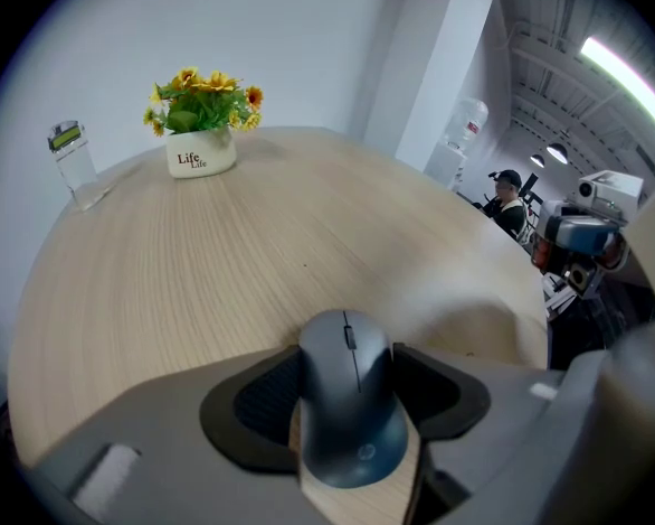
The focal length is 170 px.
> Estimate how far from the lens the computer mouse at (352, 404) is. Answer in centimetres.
~6.7 centimetres.
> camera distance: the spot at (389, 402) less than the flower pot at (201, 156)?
Yes.
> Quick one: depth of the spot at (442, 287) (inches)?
~6.5 inches.
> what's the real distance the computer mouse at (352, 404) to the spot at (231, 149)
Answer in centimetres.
~37.4 centimetres.
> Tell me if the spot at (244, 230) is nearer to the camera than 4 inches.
No.
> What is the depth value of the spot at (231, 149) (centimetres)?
~25.1 centimetres.
